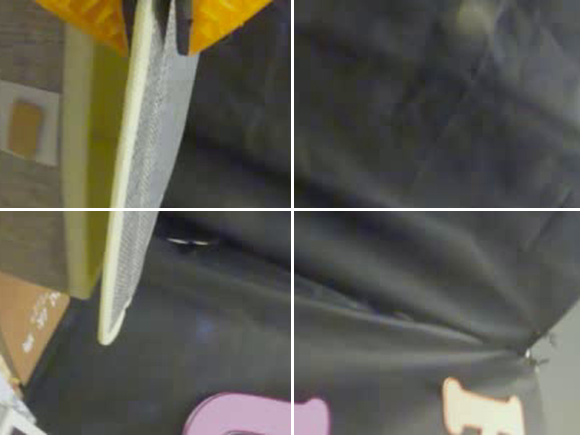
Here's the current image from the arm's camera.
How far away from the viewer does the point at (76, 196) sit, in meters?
0.197 meters

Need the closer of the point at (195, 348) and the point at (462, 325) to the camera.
the point at (195, 348)

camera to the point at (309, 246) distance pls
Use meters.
1.088 meters

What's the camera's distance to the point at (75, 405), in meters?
0.748 meters

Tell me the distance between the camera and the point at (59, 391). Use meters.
0.754 meters

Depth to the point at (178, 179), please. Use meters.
0.955 meters

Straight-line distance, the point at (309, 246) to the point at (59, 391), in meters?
0.652 meters

